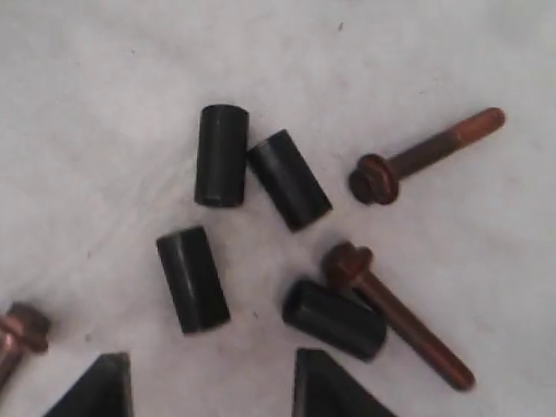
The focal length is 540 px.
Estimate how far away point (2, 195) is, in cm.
18.2
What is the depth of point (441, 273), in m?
0.217
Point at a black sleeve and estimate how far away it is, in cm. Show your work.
Location: (192, 279)
Endpoints: (178, 231), (208, 330)
Size in the image = sqrt((208 - 178)^2 + (330 - 231)^2) = 103 px
True size: about 3.4 cm
Depth = focal length * true size / size in the image = 540 * 3.4 / 103 = 17.8 cm
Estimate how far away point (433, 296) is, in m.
0.216
